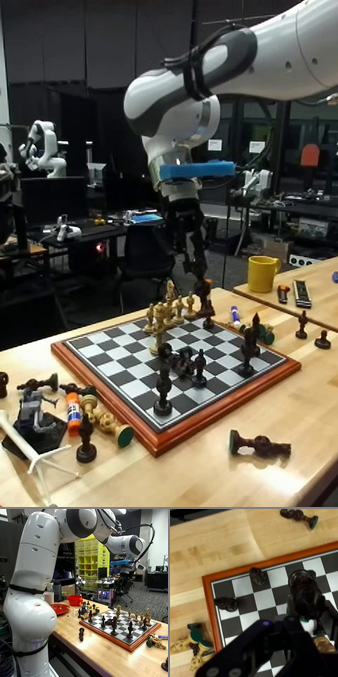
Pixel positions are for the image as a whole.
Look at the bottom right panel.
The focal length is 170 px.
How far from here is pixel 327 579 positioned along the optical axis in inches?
13.48

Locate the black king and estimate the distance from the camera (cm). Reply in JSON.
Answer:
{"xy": [302, 581], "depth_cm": 18.5}

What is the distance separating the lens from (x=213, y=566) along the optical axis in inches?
16.40

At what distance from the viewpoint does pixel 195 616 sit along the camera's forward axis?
0.405m

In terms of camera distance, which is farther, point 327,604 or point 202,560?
point 202,560

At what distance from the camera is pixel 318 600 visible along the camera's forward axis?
153 millimetres

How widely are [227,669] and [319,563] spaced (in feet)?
1.062

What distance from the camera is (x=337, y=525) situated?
37.6 centimetres

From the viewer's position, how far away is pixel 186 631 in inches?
15.88

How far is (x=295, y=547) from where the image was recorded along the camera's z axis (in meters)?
0.386

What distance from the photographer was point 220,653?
0.309ft

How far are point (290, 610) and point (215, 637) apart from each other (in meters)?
0.267

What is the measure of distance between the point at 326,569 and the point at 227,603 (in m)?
0.214

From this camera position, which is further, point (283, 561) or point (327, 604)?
point (283, 561)

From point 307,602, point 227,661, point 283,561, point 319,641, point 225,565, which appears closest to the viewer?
point 227,661

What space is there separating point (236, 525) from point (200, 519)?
9.2 centimetres

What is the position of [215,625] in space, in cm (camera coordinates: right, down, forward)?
(-8.1, 6.9, 37.9)

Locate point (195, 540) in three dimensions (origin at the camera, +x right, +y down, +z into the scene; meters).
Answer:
(-0.139, -0.127, 0.438)
